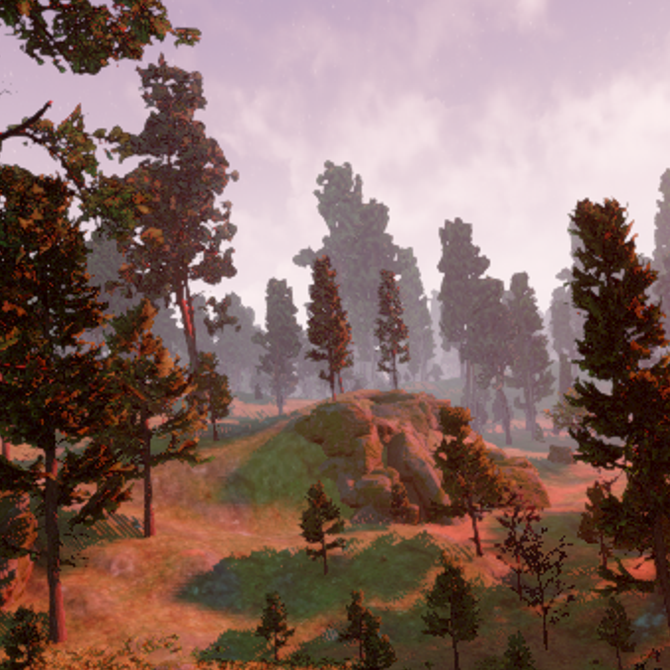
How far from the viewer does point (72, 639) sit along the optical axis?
3540 centimetres

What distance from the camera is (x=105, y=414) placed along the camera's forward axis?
122ft

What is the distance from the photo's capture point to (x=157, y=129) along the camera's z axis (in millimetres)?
76614

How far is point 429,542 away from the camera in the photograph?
48.8 metres

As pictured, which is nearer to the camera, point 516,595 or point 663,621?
point 663,621

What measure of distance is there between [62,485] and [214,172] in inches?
1869

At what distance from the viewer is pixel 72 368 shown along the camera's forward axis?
37239 mm

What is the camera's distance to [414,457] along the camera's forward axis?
194ft

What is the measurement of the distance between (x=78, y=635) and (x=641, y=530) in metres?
29.8

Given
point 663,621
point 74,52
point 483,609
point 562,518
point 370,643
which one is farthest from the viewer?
point 562,518

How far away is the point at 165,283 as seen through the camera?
73433mm

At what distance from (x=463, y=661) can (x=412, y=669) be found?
2997 millimetres

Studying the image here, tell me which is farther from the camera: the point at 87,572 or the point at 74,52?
the point at 74,52

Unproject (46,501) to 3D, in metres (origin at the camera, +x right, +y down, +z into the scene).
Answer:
(-14.42, 8.74, 35.91)

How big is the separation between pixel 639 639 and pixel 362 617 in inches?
622

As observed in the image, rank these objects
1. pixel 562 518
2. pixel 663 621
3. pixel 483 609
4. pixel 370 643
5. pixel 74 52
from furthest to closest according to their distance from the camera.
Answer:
1. pixel 562 518
2. pixel 74 52
3. pixel 483 609
4. pixel 663 621
5. pixel 370 643

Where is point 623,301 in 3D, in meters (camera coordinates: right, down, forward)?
(14.36, -1.63, 29.23)

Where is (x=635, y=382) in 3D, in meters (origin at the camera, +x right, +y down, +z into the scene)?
(14.43, 2.30, 28.02)

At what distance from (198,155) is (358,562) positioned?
53.5m

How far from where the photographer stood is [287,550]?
46841 millimetres

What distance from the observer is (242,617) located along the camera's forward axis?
39356 mm

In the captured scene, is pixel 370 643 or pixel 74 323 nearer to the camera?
pixel 370 643

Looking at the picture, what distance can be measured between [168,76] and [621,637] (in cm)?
7272
